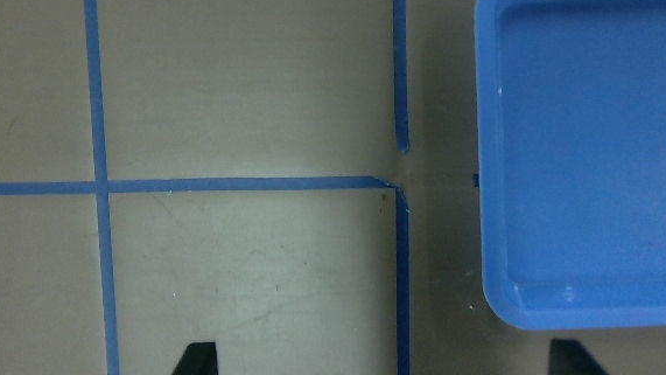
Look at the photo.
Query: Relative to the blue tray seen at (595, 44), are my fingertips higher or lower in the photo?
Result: lower
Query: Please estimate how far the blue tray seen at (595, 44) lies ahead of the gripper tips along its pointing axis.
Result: 26.8cm
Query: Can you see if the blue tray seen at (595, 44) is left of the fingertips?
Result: no
